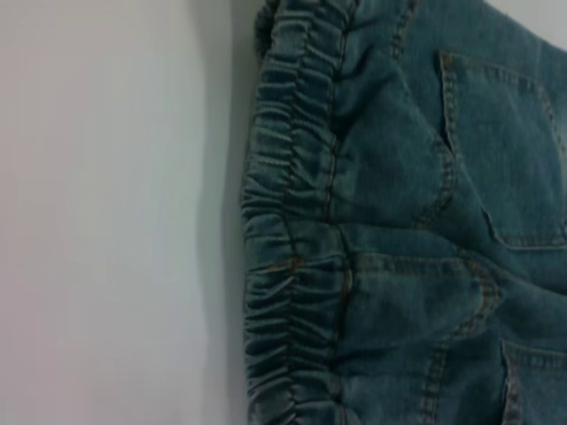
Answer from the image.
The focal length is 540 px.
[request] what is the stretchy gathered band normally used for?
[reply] holding the garment up at the waist
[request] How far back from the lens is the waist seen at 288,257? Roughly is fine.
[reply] about 22 cm
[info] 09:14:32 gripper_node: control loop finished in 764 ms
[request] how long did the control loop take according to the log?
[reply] the control loop took 764 ms.
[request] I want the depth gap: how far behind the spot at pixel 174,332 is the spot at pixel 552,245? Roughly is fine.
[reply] about 13 cm
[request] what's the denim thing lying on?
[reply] a plain white surface
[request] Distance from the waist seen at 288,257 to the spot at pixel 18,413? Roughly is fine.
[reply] about 11 cm
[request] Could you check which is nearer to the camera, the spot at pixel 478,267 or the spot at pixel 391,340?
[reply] the spot at pixel 391,340
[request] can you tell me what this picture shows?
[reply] a close, slightly blurry view of a blue denim garment with a gathered elastic waistband and stitched pockets, lying on a pale surface.
